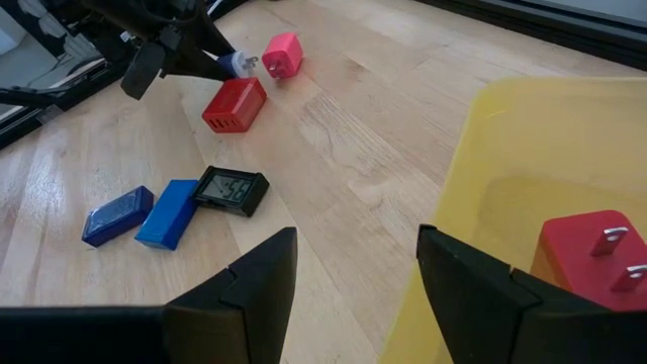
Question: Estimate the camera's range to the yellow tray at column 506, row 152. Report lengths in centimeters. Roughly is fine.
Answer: 19 centimeters

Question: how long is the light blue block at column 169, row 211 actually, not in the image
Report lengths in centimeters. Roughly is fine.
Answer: 6 centimeters

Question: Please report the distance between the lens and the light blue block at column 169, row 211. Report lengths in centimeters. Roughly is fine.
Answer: 27 centimeters

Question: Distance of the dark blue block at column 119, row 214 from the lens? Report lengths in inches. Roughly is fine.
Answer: 12 inches

